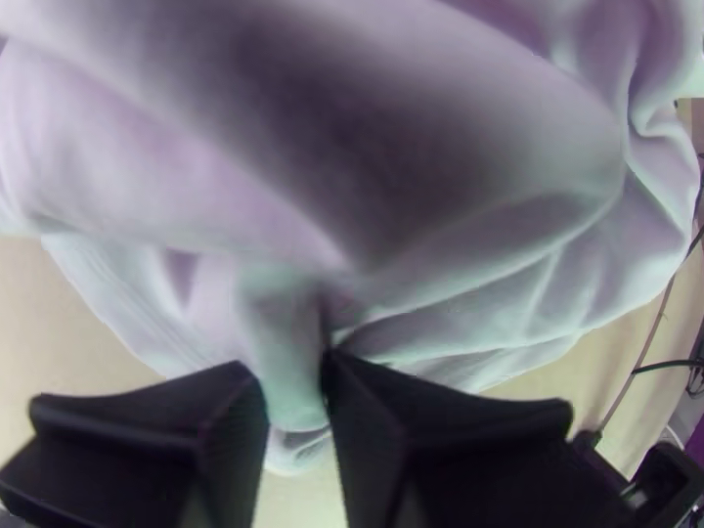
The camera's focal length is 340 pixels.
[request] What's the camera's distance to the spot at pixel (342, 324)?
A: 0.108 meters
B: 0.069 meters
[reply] A
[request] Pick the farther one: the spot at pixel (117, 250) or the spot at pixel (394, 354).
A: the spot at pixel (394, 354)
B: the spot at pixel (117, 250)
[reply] A
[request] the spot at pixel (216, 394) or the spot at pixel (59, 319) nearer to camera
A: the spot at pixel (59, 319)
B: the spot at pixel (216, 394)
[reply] B
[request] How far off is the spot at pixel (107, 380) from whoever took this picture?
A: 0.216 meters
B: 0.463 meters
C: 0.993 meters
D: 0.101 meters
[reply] D
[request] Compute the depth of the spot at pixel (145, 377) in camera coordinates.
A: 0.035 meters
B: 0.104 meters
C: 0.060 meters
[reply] B
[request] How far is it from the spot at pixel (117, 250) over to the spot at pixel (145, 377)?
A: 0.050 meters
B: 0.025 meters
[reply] A
